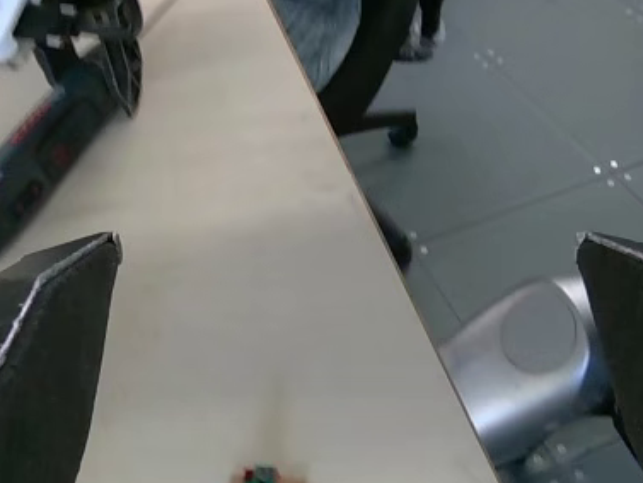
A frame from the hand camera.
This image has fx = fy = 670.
### depth of the surface at (340, 255)
A. 34.1 centimetres B. 71.7 centimetres
A

### Let me know the depth of the surface at (336, 24).
A. 179.0 centimetres B. 93.9 centimetres C. 340.9 centimetres D. 49.3 centimetres
B

### The surface at (48, 410) — depth?
A. 3.7 centimetres B. 1.9 centimetres C. 7.2 centimetres
C

### So how far away from us is the surface at (266, 176) in this picture?
A. 79.7 centimetres B. 38.0 centimetres C. 8.6 centimetres D. 18.1 centimetres
B

### Tell me the distance from the viewpoint to the surface at (63, 309).
A. 2.3 centimetres B. 4.2 centimetres C. 7.7 centimetres
C

### The surface at (270, 432) is how far from the camera?
A. 28.0 centimetres B. 44.9 centimetres C. 115.4 centimetres D. 72.0 centimetres
A

### Report the point-to-point distance between the surface at (270, 432) and the surface at (340, 255).
A. 19.5 centimetres B. 2.6 centimetres C. 9.9 centimetres D. 5.0 centimetres
C

### please estimate depth for the surface at (635, 275)
A. 8.8 centimetres B. 26.3 centimetres C. 5.1 centimetres D. 15.2 centimetres
A

